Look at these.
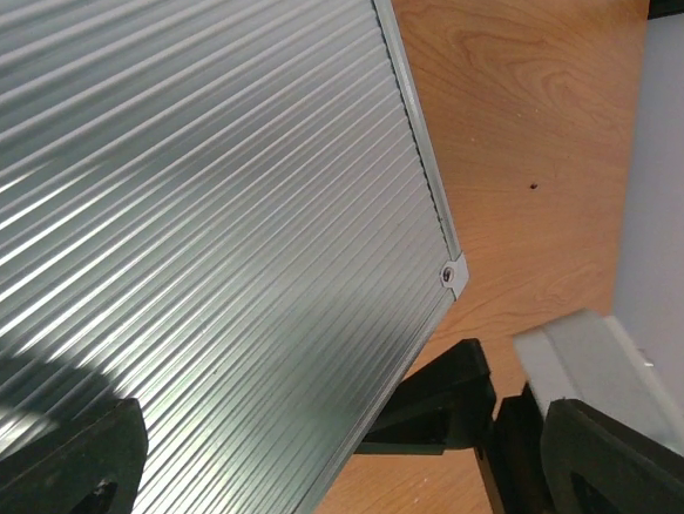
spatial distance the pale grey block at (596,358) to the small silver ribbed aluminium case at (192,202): 10.6 cm
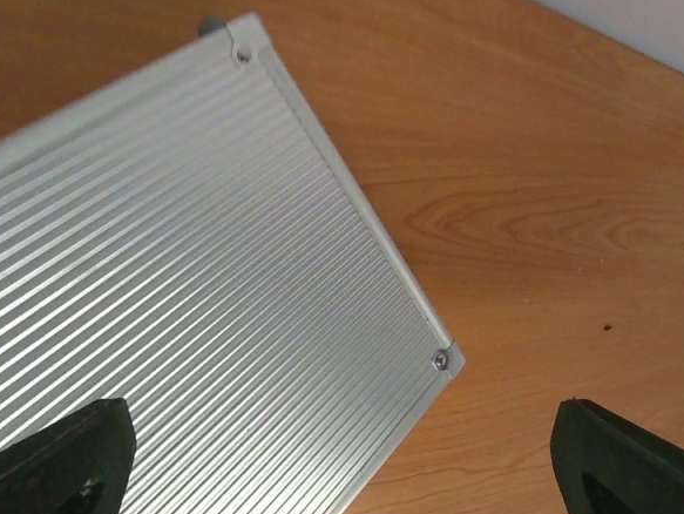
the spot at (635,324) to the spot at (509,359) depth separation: 10.1 cm
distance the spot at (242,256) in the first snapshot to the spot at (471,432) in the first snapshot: 14.9 cm
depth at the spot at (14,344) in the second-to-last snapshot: 8.4 cm
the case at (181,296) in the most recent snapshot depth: 17.8 cm
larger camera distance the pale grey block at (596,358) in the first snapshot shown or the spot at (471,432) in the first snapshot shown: the spot at (471,432) in the first snapshot shown
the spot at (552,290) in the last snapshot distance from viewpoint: 39.9 cm
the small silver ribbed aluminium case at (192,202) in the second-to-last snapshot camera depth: 11.0 cm
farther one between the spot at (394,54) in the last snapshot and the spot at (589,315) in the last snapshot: the spot at (589,315) in the last snapshot
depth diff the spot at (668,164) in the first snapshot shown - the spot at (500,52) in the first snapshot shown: 36.0 cm
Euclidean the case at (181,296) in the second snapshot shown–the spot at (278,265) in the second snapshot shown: 4.3 cm
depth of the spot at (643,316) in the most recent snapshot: 47.8 cm
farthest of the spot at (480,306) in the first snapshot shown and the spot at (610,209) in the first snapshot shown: the spot at (610,209) in the first snapshot shown
